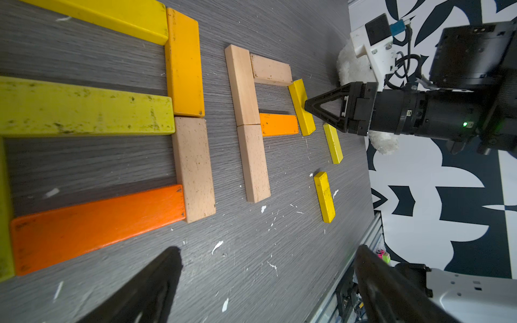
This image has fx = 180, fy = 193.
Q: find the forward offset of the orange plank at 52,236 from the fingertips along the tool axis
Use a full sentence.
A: Only counting the approach direction, the orange plank at 52,236 is forward of the fingertip plane by 1.1 cm.
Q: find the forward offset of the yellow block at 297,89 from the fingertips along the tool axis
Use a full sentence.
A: Only counting the approach direction, the yellow block at 297,89 is forward of the fingertip plane by 25.6 cm.
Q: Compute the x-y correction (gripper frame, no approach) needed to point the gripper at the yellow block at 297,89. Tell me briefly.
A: You'd move 5.8 cm right and 4.4 cm up.
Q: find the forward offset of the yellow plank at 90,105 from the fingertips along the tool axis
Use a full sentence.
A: Only counting the approach direction, the yellow plank at 90,105 is forward of the fingertip plane by 5.8 cm.
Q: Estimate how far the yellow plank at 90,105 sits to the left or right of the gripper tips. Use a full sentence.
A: Laterally, the yellow plank at 90,105 lies away from the gripper tips by 11.4 cm left.
